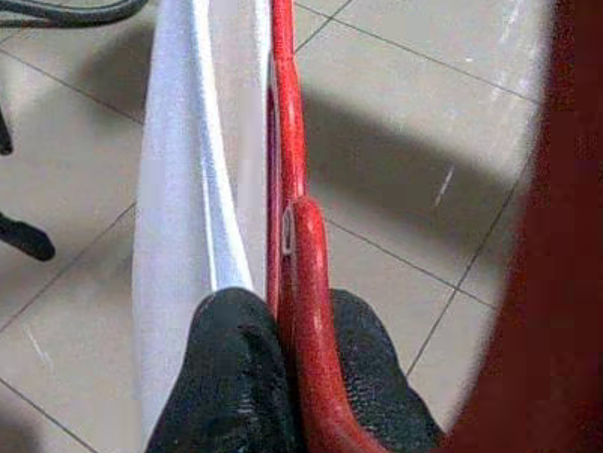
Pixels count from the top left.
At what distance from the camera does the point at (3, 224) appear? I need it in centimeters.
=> It's roughly 97.4 centimeters from the lens.
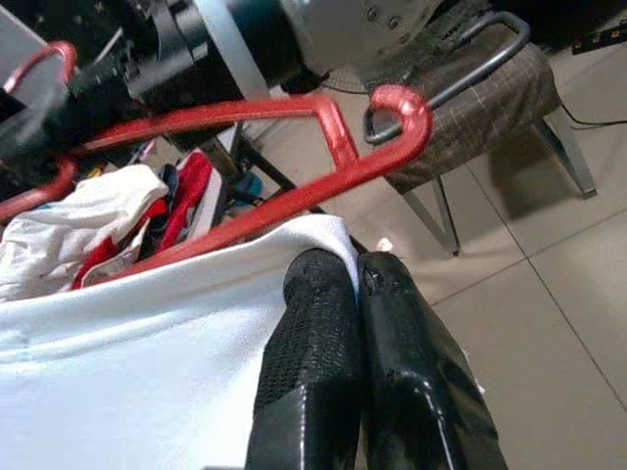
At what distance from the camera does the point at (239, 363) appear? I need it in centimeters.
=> It's roughly 10.4 centimeters from the lens.
